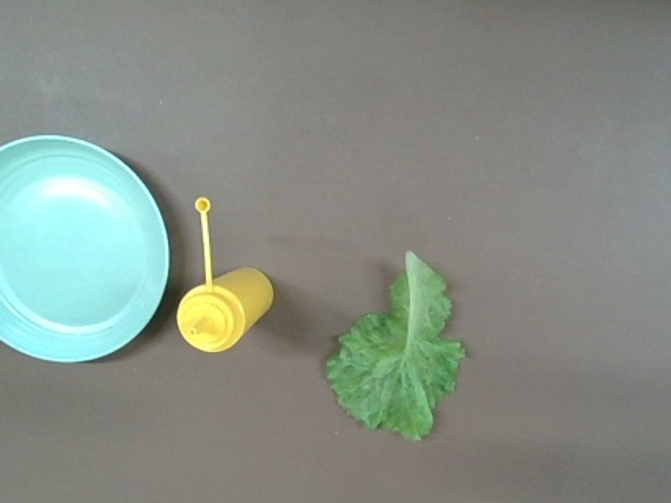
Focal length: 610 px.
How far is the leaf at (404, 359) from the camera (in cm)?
56.9
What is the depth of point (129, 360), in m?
0.577
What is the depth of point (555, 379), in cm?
56.4
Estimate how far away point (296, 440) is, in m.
0.586
